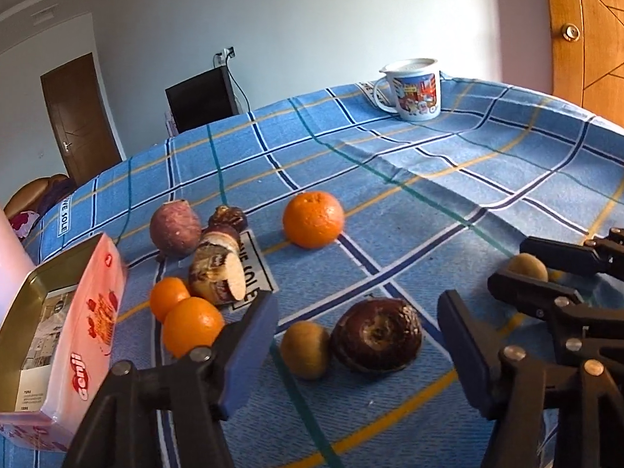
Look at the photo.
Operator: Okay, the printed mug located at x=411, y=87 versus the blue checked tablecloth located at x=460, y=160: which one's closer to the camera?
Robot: the blue checked tablecloth
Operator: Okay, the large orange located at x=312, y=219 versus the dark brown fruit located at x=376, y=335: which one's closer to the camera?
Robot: the dark brown fruit
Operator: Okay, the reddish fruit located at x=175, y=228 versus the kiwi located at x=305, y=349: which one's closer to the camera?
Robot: the kiwi
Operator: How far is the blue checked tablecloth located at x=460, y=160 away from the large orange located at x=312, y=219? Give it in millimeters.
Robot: 195 mm
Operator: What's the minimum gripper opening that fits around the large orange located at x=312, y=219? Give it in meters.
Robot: 0.046 m
